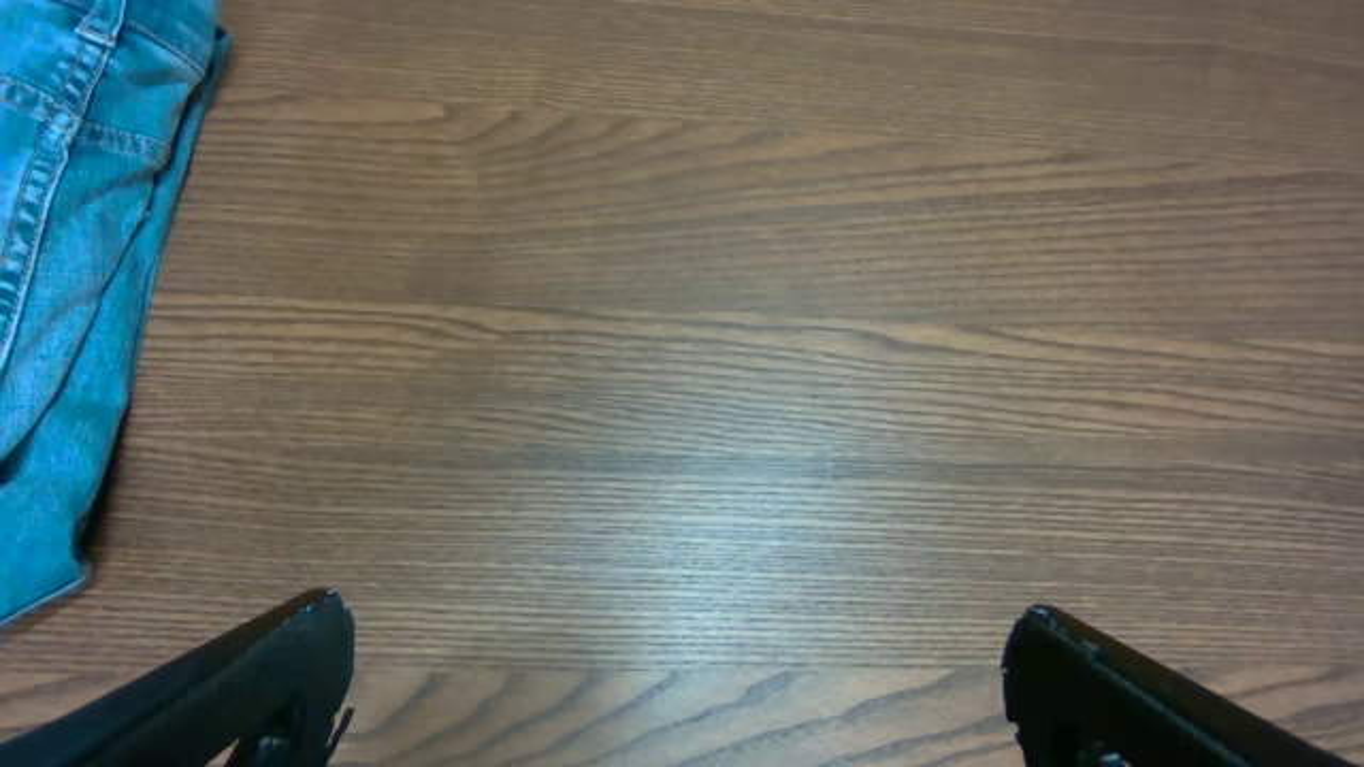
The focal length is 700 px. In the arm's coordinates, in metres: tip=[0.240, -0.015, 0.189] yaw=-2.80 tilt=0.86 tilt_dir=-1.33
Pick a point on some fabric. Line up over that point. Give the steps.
Fabric: at (111, 62)
Spot straight below the gripper: (621, 658)
Offset right in the image ≈ -0.233 m
Offset up in the image ≈ 0.236 m
Image right, in the arm's axes = (cos(yaw), sin(yaw)) = (cos(-2.80), sin(-2.80)) = (-0.942, -0.335)
Image up, in the arm's axes = (-sin(yaw), cos(yaw)) = (0.335, -0.942)
Move = offset right · image right + offset up · image up = -0.233 · (-0.942, -0.335) + 0.236 · (0.335, -0.942) = (0.299, -0.144) m
Goal = tip + move = (0.240, -0.015) + (0.299, -0.144) = (0.539, -0.159) m
Distance to move = √(0.299² + (-0.144)²) = 0.332 m
Lined up before the move (within 0.02 m)? 0.332 ≥ 0.02, so no
